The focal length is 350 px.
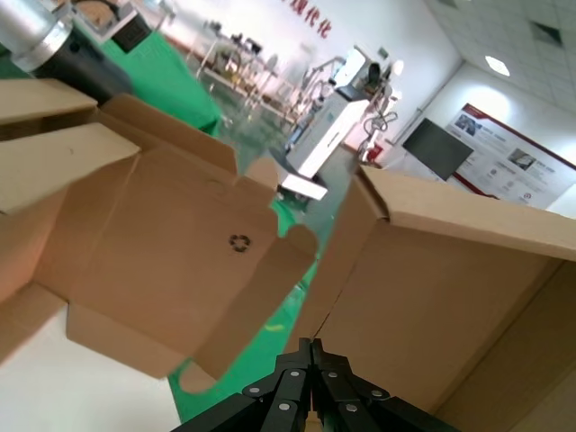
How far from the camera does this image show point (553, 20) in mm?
4335

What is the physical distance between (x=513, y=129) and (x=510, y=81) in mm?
883

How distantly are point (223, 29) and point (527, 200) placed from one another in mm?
5375

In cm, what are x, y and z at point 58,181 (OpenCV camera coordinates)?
(-16.6, -2.6, 24.9)

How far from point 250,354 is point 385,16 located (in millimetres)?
6775

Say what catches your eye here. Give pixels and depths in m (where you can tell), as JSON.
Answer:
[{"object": "paper box", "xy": [467, 306]}, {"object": "nested boxes", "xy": [171, 260], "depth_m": 0.427}]

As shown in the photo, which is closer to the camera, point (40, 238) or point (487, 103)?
point (40, 238)

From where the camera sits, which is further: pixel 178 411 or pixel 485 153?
pixel 485 153

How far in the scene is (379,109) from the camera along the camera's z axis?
3081mm

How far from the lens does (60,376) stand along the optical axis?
1.215 feet

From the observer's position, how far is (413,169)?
263.84 inches

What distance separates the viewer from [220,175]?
39.1 centimetres

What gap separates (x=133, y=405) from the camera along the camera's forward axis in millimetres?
400

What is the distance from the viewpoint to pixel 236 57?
528.0 cm

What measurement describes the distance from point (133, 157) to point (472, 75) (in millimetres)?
7446

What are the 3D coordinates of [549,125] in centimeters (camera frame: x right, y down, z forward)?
(413.5, -147.9, 555.3)

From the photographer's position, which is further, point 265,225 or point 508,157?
point 508,157

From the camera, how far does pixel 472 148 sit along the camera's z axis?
615.4 centimetres
